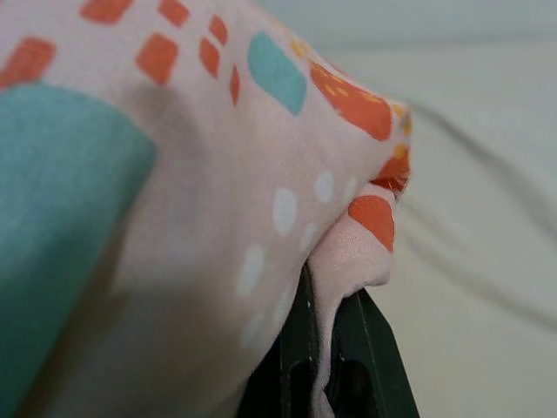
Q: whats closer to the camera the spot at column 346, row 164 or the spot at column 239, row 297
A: The spot at column 239, row 297
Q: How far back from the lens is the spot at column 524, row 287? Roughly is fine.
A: 29 cm
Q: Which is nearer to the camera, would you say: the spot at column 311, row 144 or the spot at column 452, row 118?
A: The spot at column 311, row 144
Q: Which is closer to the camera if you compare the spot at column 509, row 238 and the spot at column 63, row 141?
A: The spot at column 63, row 141
